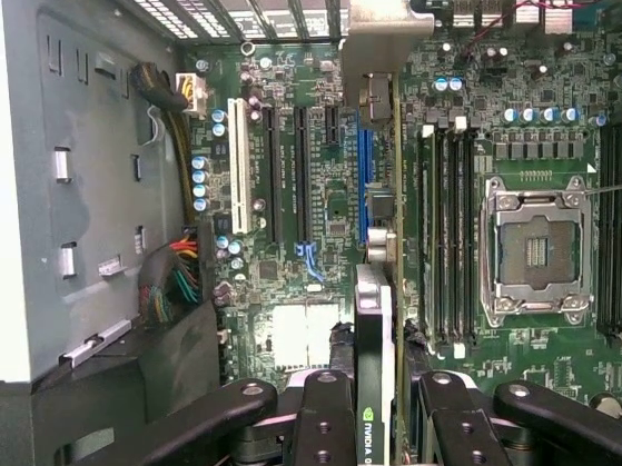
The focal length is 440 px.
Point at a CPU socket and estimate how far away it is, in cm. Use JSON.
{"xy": [535, 233], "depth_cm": 29.5}
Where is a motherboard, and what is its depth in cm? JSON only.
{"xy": [532, 129], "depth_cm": 29.3}
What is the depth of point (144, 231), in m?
0.239
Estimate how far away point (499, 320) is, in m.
0.301
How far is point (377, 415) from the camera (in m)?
0.132
